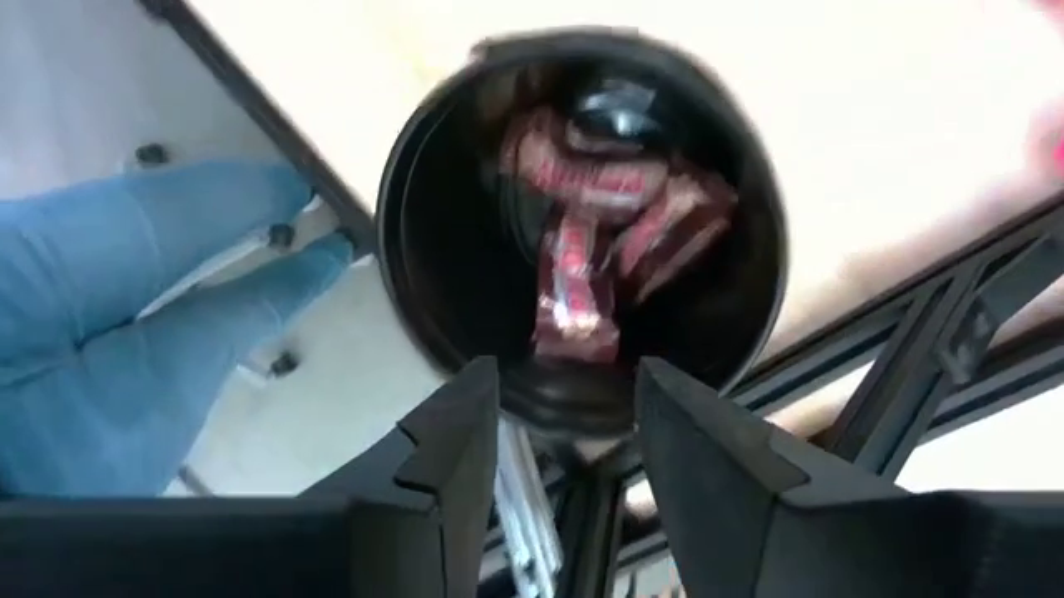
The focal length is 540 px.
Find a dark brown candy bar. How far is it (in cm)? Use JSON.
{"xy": [577, 334], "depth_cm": 24.7}
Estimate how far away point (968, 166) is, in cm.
24.8
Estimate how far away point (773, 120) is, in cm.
26.2
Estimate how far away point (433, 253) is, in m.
0.235
